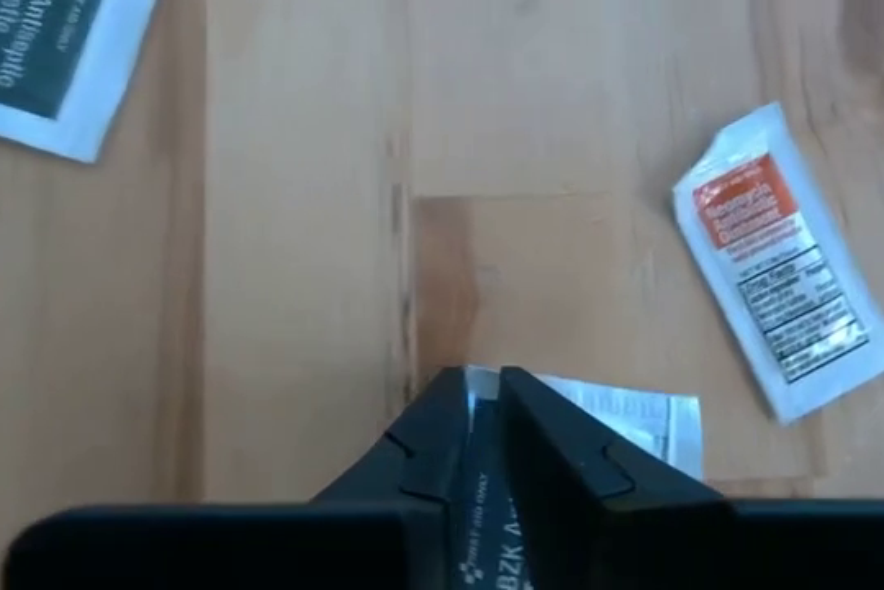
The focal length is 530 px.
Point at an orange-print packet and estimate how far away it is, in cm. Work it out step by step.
Pixel: (781, 264)
Edges: (714, 137), (843, 392)
Apparent span = √((843 - 714)² + (392 - 137)²) = 286 px
True span ≈ 6.4 cm
Depth = focal length × true span / apparent span = 530 × 6.4 / 286 = 11.9 cm
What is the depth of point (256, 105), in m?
0.11
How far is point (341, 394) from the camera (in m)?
0.11
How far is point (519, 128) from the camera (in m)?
0.12
